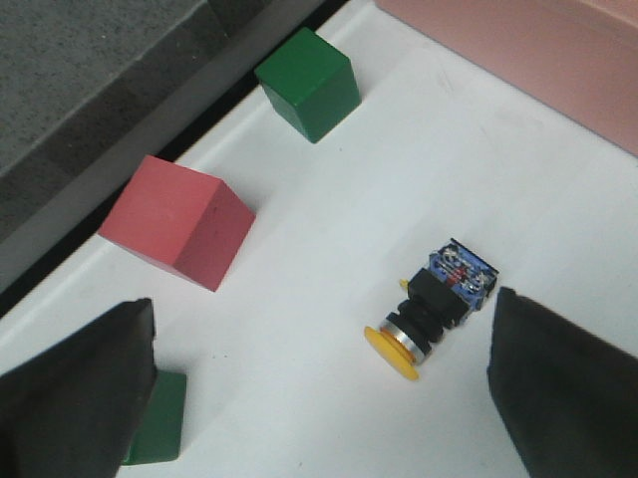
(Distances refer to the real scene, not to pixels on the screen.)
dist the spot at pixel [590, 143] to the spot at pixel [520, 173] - 4.5 cm
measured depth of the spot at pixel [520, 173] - 30.8 cm
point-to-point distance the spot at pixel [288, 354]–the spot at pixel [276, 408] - 3.2 cm
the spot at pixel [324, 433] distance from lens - 27.7 cm
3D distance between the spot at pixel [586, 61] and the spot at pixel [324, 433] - 24.8 cm
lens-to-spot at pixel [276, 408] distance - 28.9 cm
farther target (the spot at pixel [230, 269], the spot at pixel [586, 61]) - The spot at pixel [230, 269]
